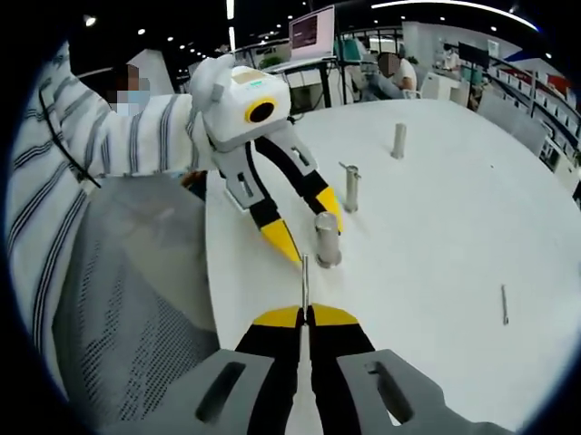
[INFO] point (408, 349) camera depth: 12.3 cm.
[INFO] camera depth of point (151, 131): 16.8 cm.
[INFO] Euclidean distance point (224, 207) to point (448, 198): 35.0 cm.
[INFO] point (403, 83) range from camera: 146.5 cm.
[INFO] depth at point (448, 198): 22.9 cm.
